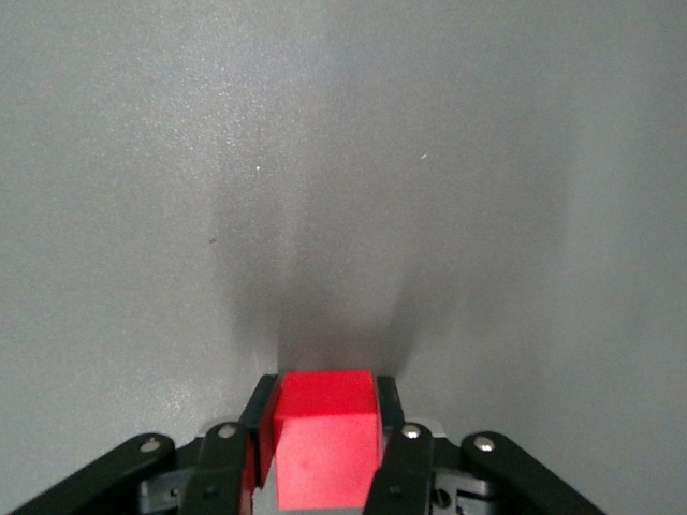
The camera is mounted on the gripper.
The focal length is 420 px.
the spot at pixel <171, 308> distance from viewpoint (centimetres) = 16
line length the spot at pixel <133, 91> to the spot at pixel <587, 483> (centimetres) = 25
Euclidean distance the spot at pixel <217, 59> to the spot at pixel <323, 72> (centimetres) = 4
